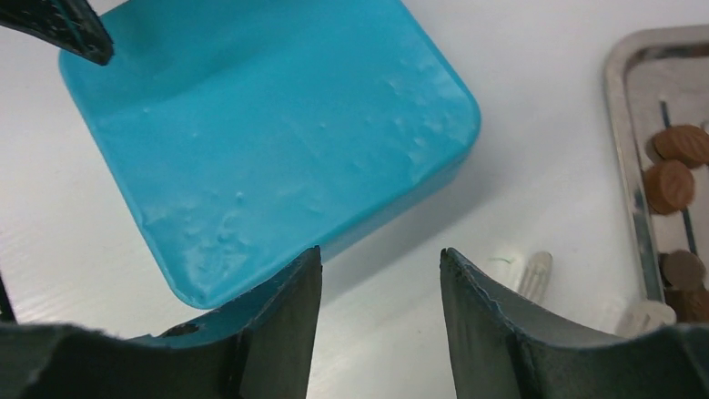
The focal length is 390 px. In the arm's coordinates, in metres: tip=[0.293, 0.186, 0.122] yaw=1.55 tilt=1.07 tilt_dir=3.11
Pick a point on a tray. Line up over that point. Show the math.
Tray: at (682, 70)
Going straight down, the gripper lands at: (381, 267)
Offset right in the picture ~ 0.216 m
Offset up in the picture ~ 0.138 m
Picture right, in the arm's axes = (cos(yaw), sin(yaw)) = (cos(1.55), sin(1.55)) = (0.021, 1.000)
Picture up, in the arm's axes = (-sin(yaw), cos(yaw)) = (-1.000, 0.021)
Move = offset right * picture right + offset up * picture up = 0.216 * (0.021, 1.000) + 0.138 * (-1.000, 0.021) = (-0.133, 0.219) m
Goal = tip + move = (0.293, 0.186) + (-0.133, 0.219) = (0.160, 0.405) m
Distance to move = sqrt((-0.133)**2 + 0.219**2) = 0.256 m
Already lined up (within 0.02 m)? 0.256 >= 0.02, so no
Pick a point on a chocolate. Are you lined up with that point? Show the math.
Chocolate: at (668, 178)
Going straight down, the gripper lands at: (381, 267)
Offset right in the picture ~ 0.187 m
Offset up in the picture ~ 0.055 m
Picture right, in the arm's axes = (cos(yaw), sin(yaw)) = (cos(1.55), sin(1.55)) = (0.021, 1.000)
Picture up, in the arm's axes = (-sin(yaw), cos(yaw)) = (-1.000, 0.021)
Move = offset right * picture right + offset up * picture up = 0.187 * (0.021, 1.000) + 0.055 * (-1.000, 0.021) = (-0.051, 0.188) m
Goal = tip + move = (0.293, 0.186) + (-0.051, 0.188) = (0.242, 0.374) m
Distance to move = sqrt((-0.051)**2 + 0.188**2) = 0.195 m
Lined up (within 0.02 m)? 0.195 >= 0.02, so no
